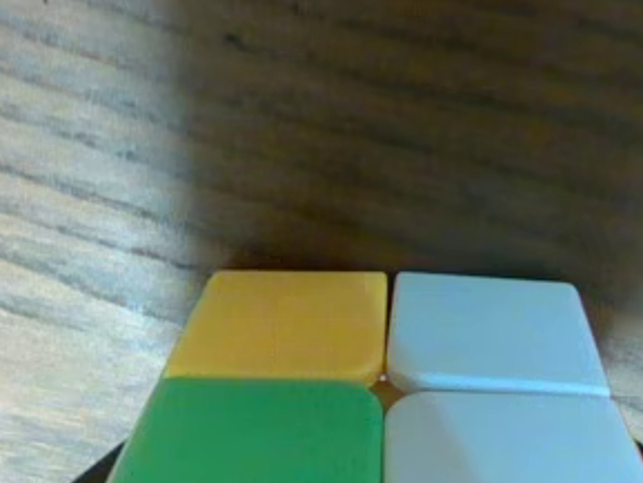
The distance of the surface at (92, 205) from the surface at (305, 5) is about 4 centimeters.
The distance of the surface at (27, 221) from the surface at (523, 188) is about 7 centimeters.
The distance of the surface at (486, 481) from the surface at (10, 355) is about 8 centimeters.
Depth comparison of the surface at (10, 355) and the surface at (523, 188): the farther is the surface at (10, 355).
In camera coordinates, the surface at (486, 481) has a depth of 7 centimeters.
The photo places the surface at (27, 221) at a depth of 11 centimeters.
